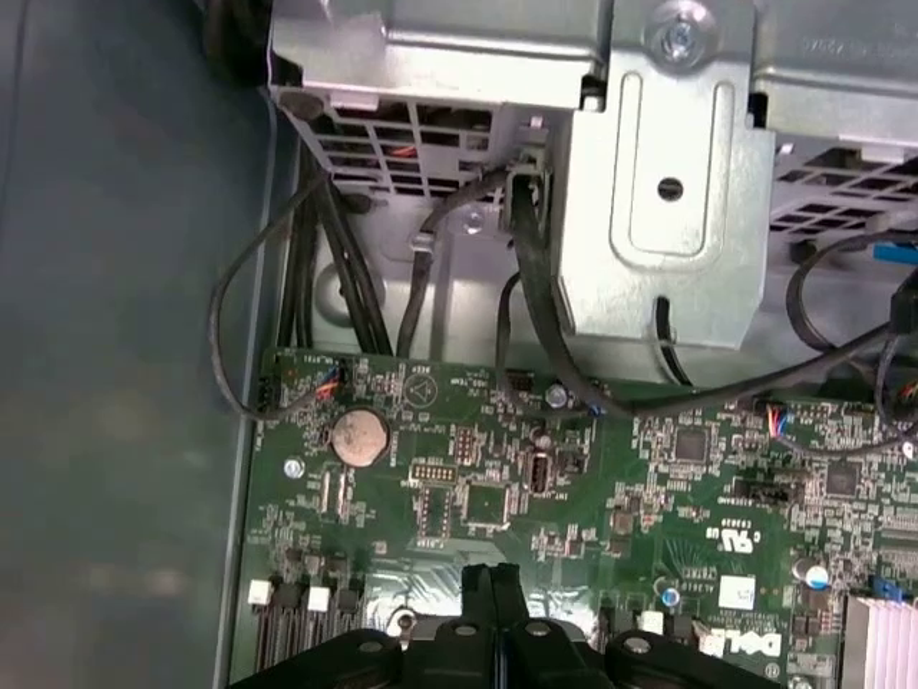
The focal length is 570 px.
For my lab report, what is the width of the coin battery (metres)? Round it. 0.02
